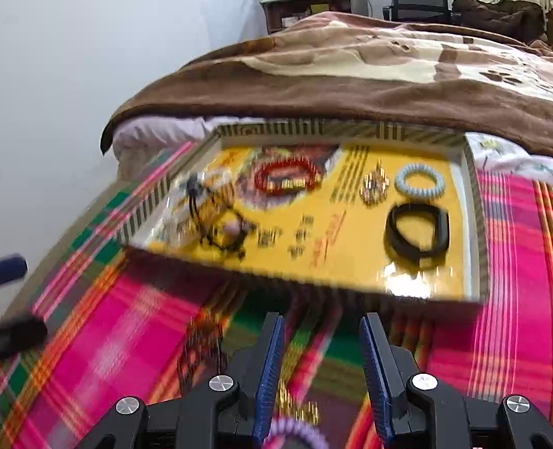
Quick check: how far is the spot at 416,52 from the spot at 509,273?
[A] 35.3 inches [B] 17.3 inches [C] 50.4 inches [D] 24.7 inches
[A] 35.3 inches
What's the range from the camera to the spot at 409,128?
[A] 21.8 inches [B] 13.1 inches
[B] 13.1 inches
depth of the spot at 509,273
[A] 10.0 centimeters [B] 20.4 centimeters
[B] 20.4 centimeters
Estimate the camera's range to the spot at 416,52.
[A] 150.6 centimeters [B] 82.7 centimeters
[B] 82.7 centimeters
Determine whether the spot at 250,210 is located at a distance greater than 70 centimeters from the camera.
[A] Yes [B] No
[B] No
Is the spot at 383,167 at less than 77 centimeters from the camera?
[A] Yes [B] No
[A] Yes
